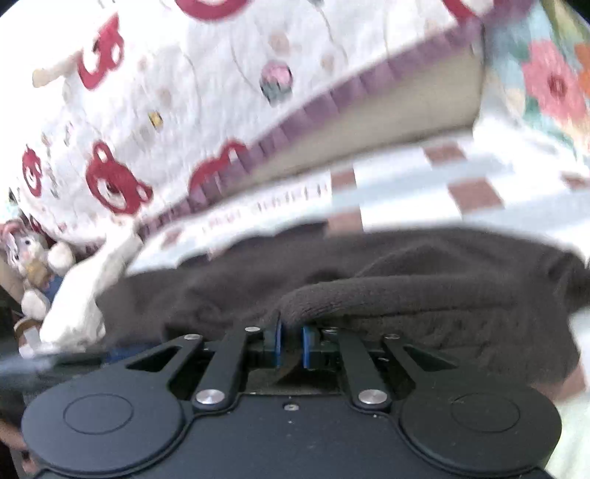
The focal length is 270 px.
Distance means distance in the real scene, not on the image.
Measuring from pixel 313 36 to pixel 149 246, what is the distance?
2.074 ft

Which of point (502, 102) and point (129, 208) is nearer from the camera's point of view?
point (502, 102)

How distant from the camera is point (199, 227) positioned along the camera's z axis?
61.2cm

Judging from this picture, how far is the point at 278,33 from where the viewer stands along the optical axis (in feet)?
1.245

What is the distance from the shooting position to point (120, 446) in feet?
0.117

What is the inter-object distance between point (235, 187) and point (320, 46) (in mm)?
370

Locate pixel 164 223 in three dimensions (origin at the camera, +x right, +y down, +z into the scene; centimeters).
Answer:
(-35.6, -9.3, 72.2)

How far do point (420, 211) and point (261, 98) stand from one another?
1.186ft

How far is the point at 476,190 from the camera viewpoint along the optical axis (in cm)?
33.6

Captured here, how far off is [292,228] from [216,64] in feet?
1.175

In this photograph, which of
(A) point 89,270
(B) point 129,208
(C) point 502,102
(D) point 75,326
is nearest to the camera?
(C) point 502,102

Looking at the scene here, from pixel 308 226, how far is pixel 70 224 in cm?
88.0

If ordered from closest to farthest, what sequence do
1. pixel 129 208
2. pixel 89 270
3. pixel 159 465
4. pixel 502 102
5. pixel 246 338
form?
pixel 159 465 → pixel 246 338 → pixel 502 102 → pixel 89 270 → pixel 129 208

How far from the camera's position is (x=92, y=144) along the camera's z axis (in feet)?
1.865

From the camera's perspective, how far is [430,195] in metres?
0.371

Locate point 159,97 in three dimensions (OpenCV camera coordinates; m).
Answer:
(-0.284, -0.347, 0.481)

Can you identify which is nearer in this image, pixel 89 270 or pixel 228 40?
pixel 228 40

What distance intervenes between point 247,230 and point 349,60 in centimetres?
36.9

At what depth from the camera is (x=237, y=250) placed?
47.3 cm

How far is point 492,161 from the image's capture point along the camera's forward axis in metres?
0.355

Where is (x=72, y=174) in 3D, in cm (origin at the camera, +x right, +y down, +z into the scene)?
(-68.3, -25.9, 64.0)

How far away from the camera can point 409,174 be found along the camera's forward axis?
422 mm

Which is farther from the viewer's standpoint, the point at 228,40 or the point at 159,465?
the point at 228,40
